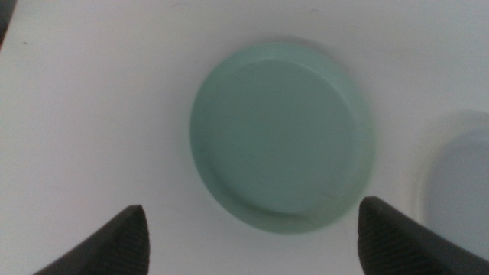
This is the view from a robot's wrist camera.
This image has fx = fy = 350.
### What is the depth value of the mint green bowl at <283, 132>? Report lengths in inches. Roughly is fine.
14

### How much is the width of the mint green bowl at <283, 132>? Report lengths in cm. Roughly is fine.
19

